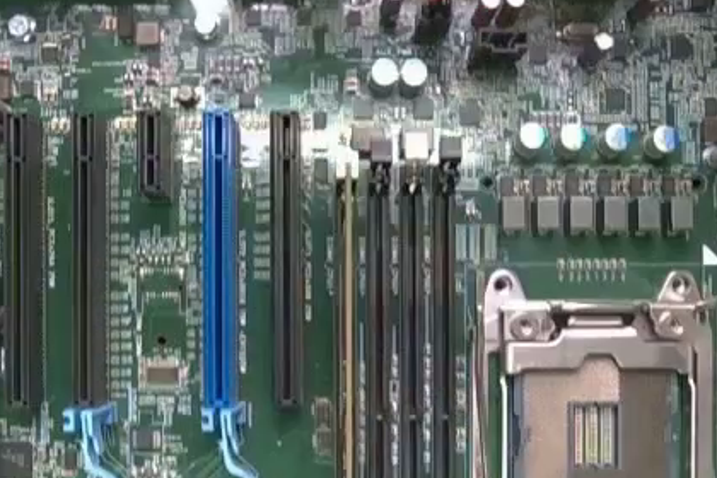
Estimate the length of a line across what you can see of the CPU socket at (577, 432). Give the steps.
True size ≈ 7.5 cm
Edges: (473, 432), (712, 434)
Size in the image = √((712 - 473)² + (434 - 432)²) = 239 px
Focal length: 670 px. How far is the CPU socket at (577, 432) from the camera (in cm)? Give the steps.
Depth = focal length · true size / size in the image = 670 · 7.5 / 239 = 21.0 cm
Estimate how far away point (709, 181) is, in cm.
21.1
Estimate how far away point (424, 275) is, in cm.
20.8
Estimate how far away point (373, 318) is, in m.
0.208
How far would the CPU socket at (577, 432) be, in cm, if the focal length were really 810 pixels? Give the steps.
Depth = focal length · true size / size in the image = 810 · 7.5 / 239 = 25.4 cm
